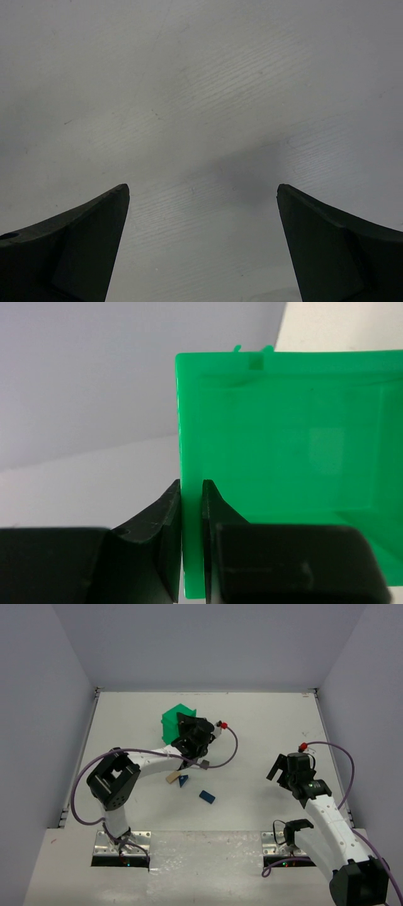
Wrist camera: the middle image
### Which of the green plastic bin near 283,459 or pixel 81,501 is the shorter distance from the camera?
The green plastic bin near 283,459

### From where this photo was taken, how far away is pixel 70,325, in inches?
17.5 in

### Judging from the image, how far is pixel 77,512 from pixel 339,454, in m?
0.693 m

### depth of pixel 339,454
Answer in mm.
199 mm

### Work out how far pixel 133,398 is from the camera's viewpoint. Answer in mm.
572 mm

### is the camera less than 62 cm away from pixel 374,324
Yep

